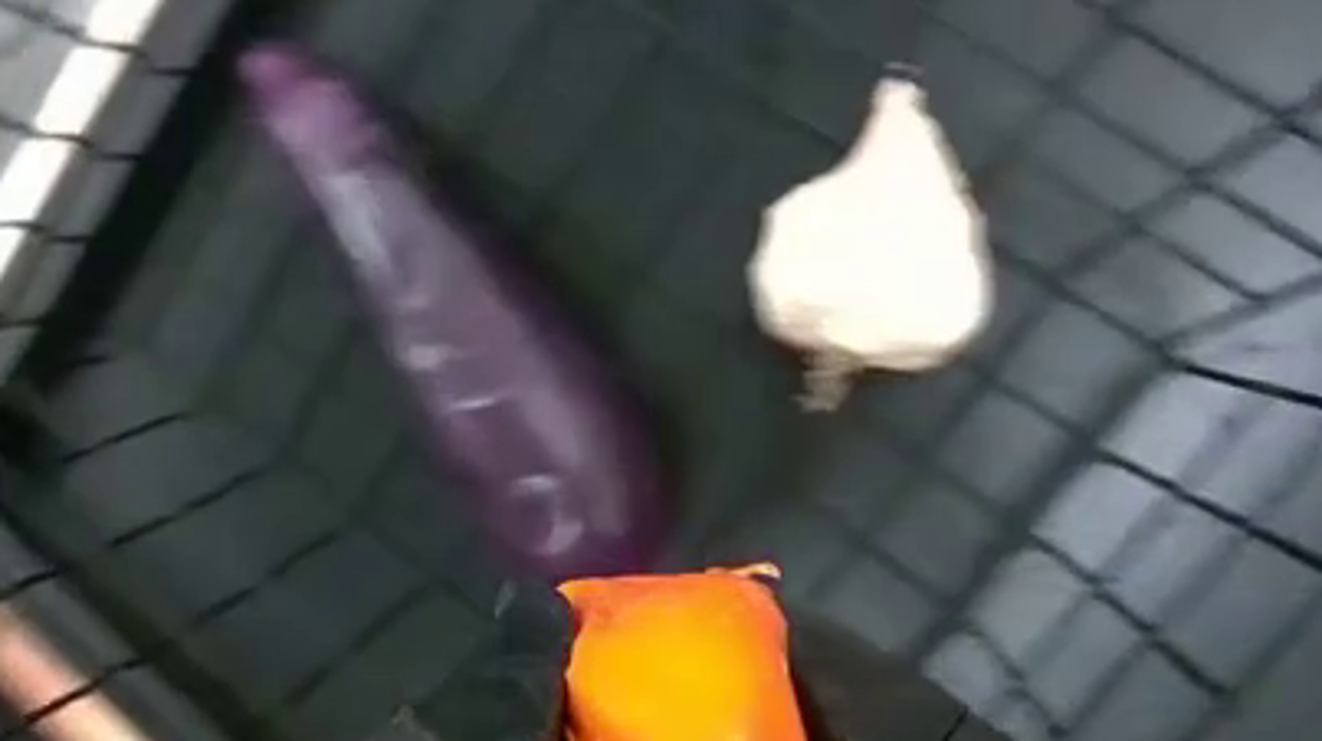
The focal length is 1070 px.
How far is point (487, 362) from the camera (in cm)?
23.5
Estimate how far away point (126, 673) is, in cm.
30.1
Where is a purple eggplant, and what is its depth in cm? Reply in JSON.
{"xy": [451, 332], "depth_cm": 23.6}
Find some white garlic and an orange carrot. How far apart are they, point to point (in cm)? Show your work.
White garlic: pixel (870, 254), depth ≈ 21.1 cm
Orange carrot: pixel (687, 732), depth ≈ 7.6 cm
Difference across the image ≈ 7.9 cm
Depth difference = 21.1 - 7.6 = 13.5 cm
Distance = √(difference across the image² + depth difference²) = √(7.9² + 13.5²) = 15.6 cm
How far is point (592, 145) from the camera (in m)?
0.265
